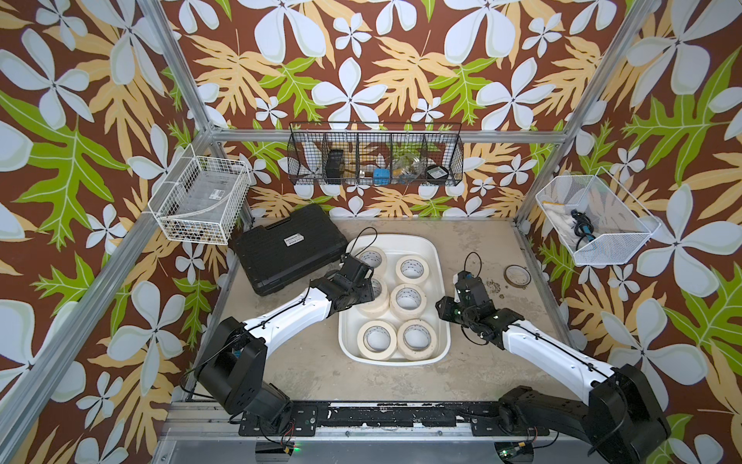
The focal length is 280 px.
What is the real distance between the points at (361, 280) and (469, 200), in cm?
72.8
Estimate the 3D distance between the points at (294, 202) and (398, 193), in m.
0.441
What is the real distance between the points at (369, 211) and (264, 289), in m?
0.551
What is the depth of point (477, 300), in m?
0.660
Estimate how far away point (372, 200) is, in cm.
119.4
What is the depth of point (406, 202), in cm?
120.8
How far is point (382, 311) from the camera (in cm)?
92.7
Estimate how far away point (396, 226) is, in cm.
122.2
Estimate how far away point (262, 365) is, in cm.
43.9
